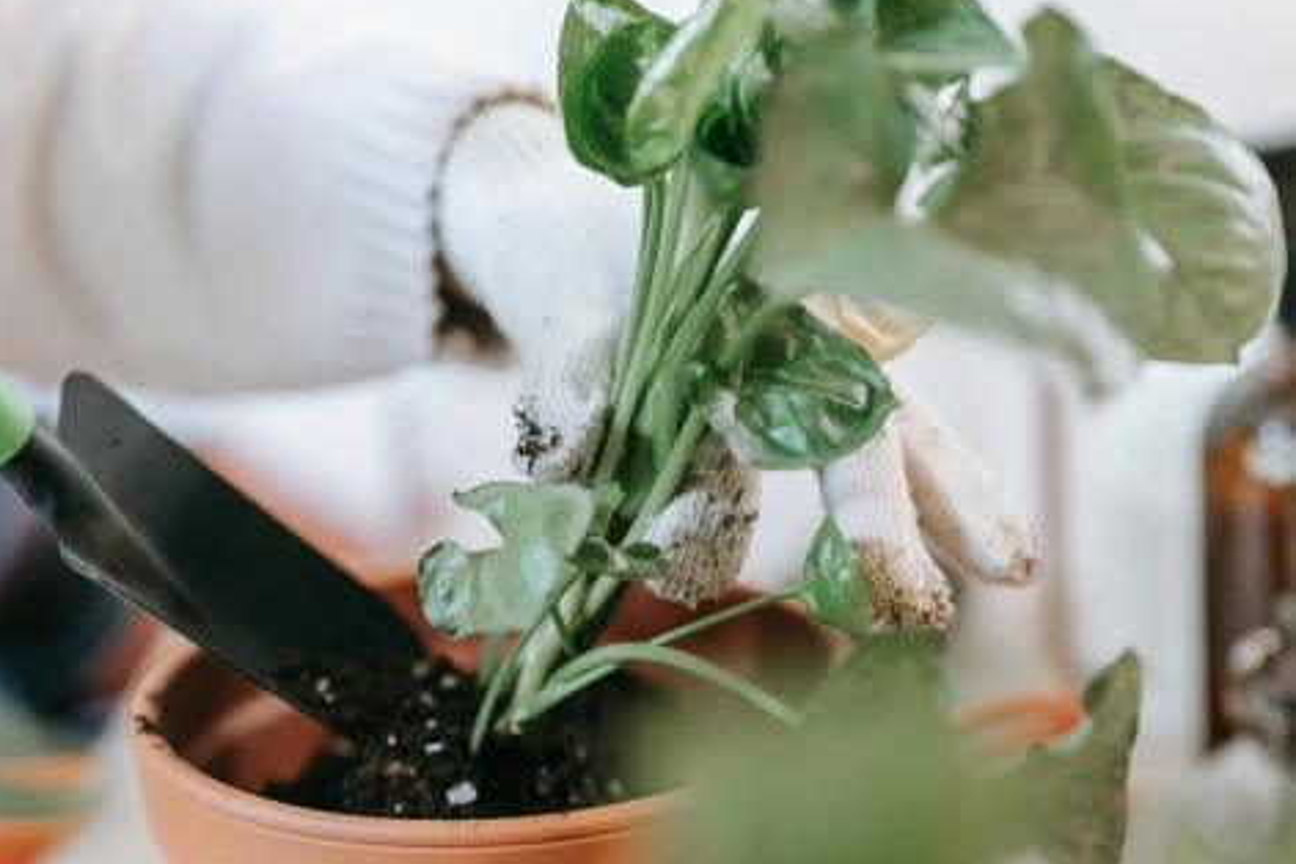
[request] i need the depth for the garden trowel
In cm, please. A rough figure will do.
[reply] 73 cm
